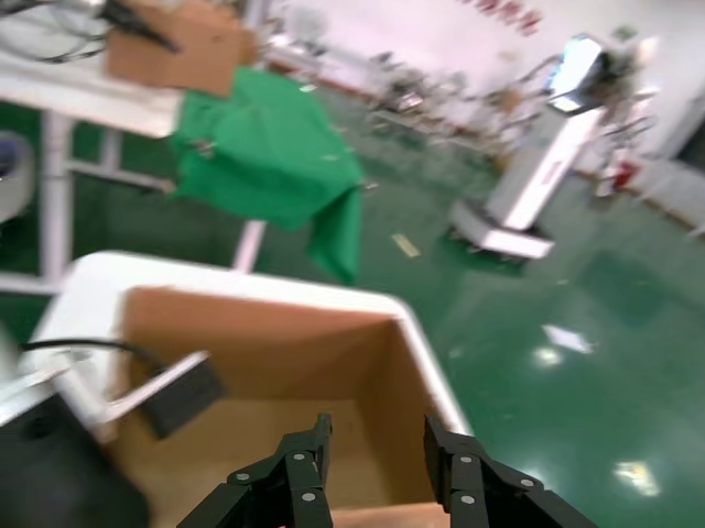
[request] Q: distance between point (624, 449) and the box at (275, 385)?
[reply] approximately 6.5 feet
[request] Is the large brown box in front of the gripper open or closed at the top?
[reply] Open
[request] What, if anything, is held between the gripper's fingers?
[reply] Nothing
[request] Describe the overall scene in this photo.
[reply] A blurry, tilted view shows a room with a shiny green floor, seen from above a black two-fingered gripper. In front of the gripper is a brown box in a white surround, with a green cloth draped from a white table behind it. Farther back, a white upright machine with a screen stands on the floor near a cluttered wall.
